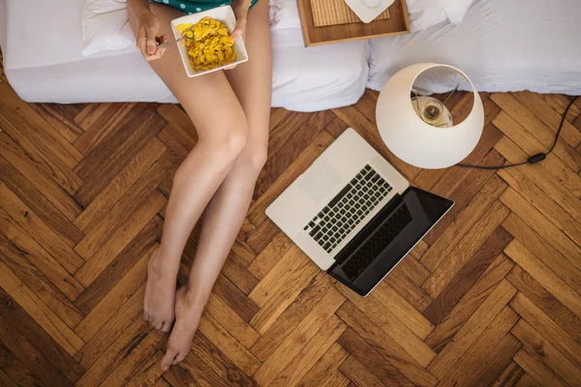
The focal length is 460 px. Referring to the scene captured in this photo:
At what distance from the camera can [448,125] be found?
3.49ft

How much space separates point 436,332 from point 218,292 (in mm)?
625

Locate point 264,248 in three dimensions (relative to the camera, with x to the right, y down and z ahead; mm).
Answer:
(-73, 156, 1311)

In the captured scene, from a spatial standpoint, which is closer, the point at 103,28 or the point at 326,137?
the point at 103,28

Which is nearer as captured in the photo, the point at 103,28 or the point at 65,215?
the point at 103,28

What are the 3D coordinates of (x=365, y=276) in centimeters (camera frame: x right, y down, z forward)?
(20, 22, 125)

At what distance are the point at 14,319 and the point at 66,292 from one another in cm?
16

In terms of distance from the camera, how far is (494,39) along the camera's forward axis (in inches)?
46.0

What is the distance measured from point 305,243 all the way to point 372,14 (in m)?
0.61

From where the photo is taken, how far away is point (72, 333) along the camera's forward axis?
1.27m

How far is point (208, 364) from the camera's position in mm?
1271

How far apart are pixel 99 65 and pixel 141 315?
0.68 metres

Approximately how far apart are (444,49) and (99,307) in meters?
1.16

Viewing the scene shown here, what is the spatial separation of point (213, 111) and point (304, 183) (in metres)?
0.39

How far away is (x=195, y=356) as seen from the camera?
4.17 feet

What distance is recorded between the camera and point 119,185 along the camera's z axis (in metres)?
1.32

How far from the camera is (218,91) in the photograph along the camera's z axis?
3.28ft

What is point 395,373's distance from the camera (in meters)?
1.29

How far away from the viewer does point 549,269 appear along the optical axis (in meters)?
1.32

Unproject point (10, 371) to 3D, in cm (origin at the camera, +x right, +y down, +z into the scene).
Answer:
(-76, 48, 126)

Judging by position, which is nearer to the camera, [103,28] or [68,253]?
[103,28]
